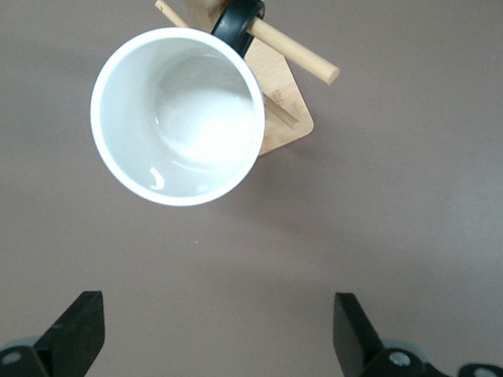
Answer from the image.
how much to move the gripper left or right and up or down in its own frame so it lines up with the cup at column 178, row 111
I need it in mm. It's 37 millimeters to the left and 91 millimeters up in the gripper's frame.
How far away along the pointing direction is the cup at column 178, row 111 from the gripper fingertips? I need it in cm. Something like 12.7 centimeters.
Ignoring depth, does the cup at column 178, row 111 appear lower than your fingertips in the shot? No.
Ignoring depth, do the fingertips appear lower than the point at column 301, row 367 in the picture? No.
